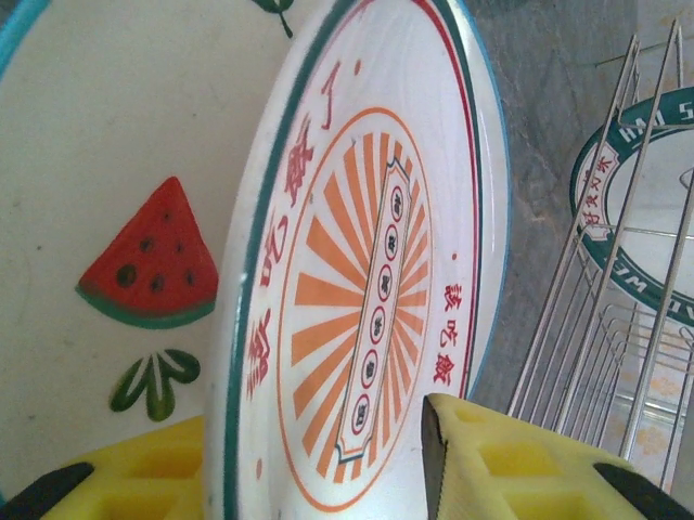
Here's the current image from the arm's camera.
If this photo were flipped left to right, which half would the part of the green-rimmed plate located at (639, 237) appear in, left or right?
left
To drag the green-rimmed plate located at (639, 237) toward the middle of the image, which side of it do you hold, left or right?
left
